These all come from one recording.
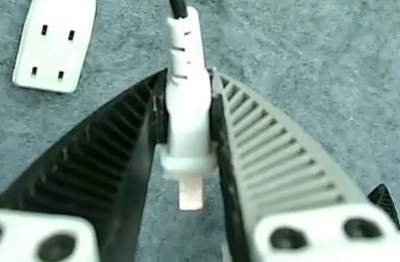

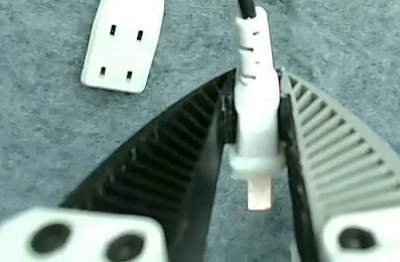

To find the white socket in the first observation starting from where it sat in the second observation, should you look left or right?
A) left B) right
A

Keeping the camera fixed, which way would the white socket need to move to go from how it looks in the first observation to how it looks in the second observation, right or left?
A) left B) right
B

